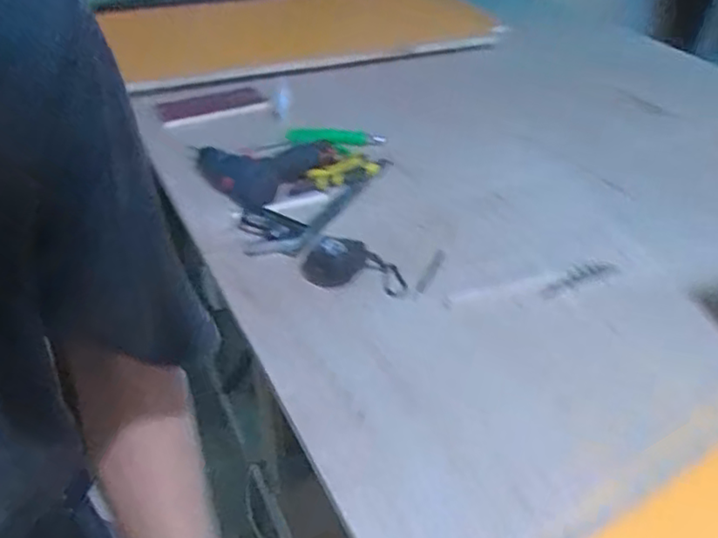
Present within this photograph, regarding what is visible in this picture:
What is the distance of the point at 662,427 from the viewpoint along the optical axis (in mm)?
679

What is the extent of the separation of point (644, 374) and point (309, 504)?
679mm

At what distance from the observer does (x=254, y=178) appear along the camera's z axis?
1.039 meters

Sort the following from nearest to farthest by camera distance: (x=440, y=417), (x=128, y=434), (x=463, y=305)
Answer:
(x=128, y=434)
(x=440, y=417)
(x=463, y=305)

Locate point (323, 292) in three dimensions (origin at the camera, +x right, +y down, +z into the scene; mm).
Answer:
(-45, 29, 840)

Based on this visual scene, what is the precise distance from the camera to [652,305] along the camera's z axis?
834mm

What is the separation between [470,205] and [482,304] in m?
0.231

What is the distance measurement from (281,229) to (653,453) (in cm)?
54.1

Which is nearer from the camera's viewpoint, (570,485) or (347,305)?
(570,485)

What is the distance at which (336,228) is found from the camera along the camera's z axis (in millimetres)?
930

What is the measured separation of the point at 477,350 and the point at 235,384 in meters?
0.528

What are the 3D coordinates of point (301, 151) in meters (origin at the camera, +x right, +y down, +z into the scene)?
(-0.095, -0.192, 1.087)

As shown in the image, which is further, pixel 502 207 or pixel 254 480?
pixel 254 480

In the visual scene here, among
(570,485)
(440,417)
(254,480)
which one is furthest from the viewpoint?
(254,480)

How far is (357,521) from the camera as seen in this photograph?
1.912 ft

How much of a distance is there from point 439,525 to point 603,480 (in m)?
0.166

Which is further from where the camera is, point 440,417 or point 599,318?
point 599,318

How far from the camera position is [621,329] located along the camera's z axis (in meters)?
0.807

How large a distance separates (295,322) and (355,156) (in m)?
0.391

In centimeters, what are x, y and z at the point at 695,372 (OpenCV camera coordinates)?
(37.6, 11.5, 74.0)

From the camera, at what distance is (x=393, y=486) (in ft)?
2.019

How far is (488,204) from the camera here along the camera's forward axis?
3.310 feet

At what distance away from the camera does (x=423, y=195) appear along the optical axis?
101.4 cm
